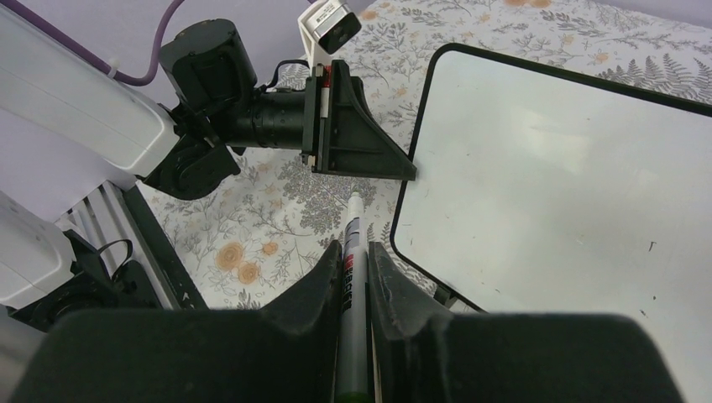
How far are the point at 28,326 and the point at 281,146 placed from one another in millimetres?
271

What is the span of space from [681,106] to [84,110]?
14.88 inches

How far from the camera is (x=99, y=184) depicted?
0.609m

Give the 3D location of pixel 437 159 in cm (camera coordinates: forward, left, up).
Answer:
(31.4, -6.7, 4.0)

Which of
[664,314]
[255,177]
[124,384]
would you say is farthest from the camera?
[255,177]

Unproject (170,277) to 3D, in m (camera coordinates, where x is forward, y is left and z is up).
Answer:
(0.477, 0.249, -0.095)

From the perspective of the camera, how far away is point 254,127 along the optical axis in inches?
13.32

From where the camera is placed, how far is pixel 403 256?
379 mm

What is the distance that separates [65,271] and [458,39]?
59.1cm

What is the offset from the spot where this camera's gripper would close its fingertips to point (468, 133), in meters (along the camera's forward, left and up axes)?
(0.140, -0.088, 0.076)

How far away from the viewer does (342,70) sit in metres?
0.310

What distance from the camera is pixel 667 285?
223 mm

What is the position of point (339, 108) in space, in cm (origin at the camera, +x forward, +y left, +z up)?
(31.7, 1.7, 8.5)

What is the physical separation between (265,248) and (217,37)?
253 millimetres

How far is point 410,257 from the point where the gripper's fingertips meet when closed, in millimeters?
231

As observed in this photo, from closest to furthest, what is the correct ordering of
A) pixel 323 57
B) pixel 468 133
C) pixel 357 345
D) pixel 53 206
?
pixel 357 345
pixel 468 133
pixel 323 57
pixel 53 206

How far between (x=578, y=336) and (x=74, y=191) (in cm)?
74.0

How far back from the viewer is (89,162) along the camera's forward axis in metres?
0.581

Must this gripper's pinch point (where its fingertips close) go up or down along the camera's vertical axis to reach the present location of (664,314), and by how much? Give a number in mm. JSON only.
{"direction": "down", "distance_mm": 51}

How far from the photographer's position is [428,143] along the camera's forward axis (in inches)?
12.35

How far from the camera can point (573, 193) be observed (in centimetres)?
25.1

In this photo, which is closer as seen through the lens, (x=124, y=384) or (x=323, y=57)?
(x=124, y=384)

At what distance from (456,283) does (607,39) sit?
16.78 inches

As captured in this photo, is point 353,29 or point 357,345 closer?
point 357,345

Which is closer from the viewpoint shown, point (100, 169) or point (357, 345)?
point (357, 345)

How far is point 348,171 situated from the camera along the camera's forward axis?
0.329m

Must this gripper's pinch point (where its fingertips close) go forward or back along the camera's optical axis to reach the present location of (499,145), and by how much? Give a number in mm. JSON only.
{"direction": "forward", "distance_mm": 129}
